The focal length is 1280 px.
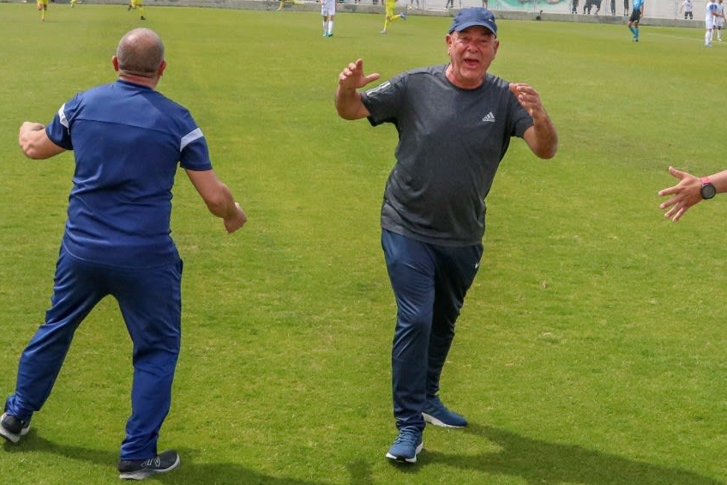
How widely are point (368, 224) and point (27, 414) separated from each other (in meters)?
5.95

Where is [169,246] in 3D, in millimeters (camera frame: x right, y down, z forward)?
(-871, 17, 5841)

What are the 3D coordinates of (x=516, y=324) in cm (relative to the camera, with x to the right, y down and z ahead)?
(103, 55, 858)

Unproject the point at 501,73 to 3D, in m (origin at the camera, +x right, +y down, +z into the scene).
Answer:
(2.96, -3.63, 27.33)

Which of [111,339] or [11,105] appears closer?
[111,339]

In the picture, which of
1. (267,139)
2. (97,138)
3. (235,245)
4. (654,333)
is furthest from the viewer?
(267,139)

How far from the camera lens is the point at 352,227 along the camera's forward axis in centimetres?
1166

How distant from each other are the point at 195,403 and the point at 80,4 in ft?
169

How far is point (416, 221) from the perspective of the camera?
6.06 m

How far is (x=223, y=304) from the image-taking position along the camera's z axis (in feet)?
29.1

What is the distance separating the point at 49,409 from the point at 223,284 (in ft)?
9.25

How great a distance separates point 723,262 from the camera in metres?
10.6

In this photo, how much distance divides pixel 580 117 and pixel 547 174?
5.48m

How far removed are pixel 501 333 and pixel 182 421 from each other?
8.31ft

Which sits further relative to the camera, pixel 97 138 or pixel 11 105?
pixel 11 105

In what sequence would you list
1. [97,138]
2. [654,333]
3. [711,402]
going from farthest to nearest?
[654,333], [711,402], [97,138]

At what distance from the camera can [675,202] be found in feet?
17.3

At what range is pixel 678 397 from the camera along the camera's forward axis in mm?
7107

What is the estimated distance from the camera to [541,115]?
5901 mm

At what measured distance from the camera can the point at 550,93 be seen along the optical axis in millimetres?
23189

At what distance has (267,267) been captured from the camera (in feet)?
32.9

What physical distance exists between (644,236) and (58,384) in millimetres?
6137

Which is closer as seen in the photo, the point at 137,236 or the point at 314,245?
the point at 137,236
